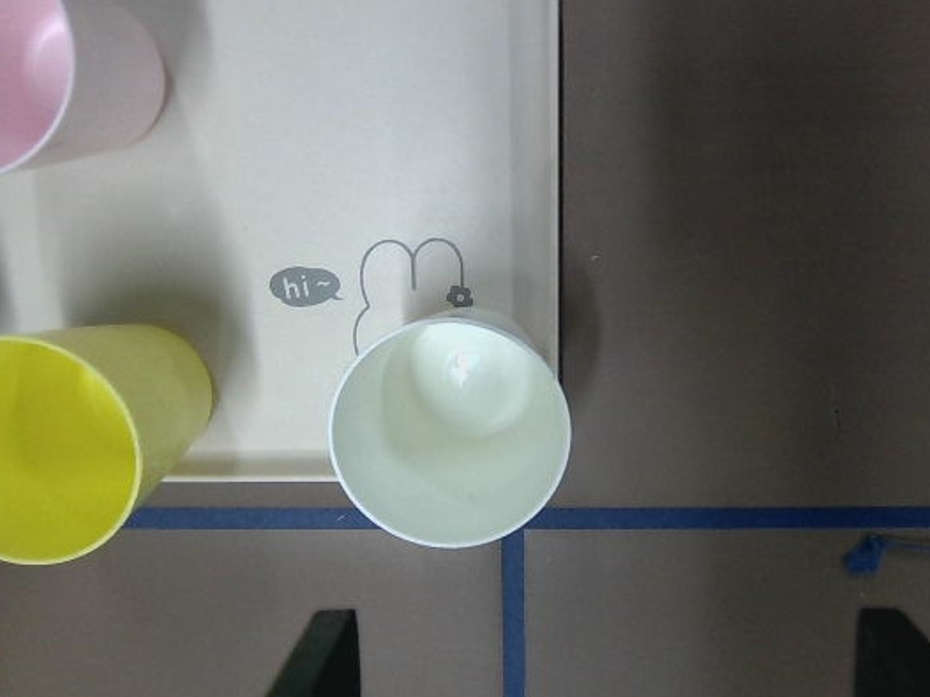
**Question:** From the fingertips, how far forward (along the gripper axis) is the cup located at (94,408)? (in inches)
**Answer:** 6.4

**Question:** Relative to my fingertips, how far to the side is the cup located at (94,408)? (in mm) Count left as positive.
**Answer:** 194

